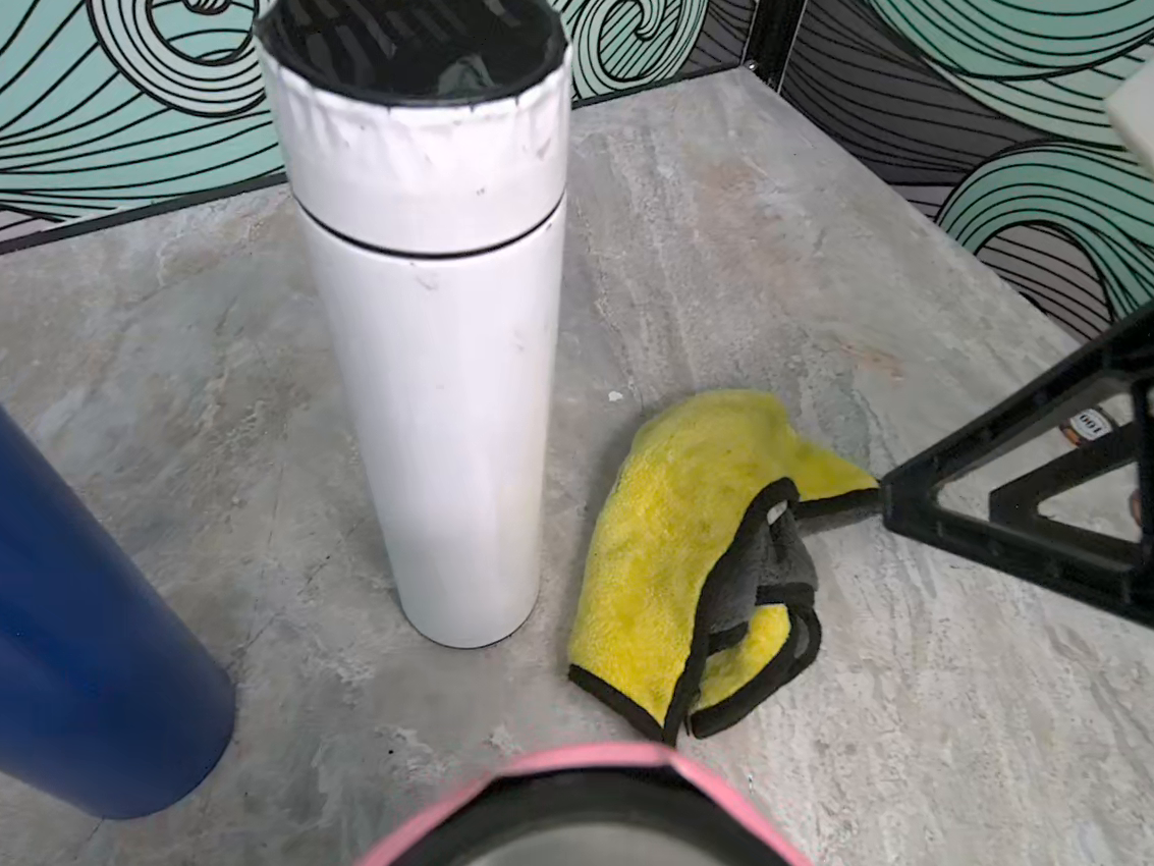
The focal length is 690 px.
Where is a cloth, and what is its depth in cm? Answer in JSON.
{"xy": [697, 629], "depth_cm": 28.7}
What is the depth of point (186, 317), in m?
0.392
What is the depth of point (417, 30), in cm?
13.8
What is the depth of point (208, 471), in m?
0.342
